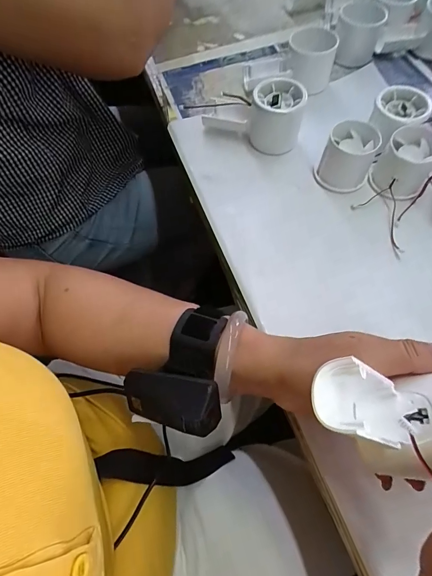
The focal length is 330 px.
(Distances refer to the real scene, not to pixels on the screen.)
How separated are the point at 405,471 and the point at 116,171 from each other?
584 mm

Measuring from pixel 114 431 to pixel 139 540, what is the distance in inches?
3.75

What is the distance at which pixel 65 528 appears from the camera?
0.544 feet

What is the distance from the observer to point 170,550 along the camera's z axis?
30.7cm

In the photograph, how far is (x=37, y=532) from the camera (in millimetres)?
155

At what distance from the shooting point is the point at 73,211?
20.89 inches

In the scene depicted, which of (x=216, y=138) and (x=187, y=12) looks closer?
(x=216, y=138)

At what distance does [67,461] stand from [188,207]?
578 millimetres

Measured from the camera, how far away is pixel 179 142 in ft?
1.331

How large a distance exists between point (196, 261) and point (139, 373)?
55.4 centimetres

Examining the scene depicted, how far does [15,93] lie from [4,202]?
0.147m

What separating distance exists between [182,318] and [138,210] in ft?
1.271

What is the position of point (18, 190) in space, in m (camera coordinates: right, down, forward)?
(-0.277, -0.137, 0.467)

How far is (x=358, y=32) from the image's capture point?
435mm

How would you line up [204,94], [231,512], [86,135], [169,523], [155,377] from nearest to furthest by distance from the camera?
[155,377], [169,523], [231,512], [204,94], [86,135]

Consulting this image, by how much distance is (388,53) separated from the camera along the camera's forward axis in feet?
1.523

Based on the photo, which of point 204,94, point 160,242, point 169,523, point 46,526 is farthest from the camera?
point 160,242

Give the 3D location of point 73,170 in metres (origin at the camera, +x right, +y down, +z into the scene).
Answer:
(-0.218, -0.180, 0.510)

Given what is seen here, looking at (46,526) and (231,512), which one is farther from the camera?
(231,512)

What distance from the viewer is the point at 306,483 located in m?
0.381

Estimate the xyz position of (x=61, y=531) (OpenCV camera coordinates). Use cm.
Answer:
(-7.6, 12.0, 16.4)

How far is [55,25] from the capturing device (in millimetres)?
412

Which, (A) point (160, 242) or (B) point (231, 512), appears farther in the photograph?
(A) point (160, 242)
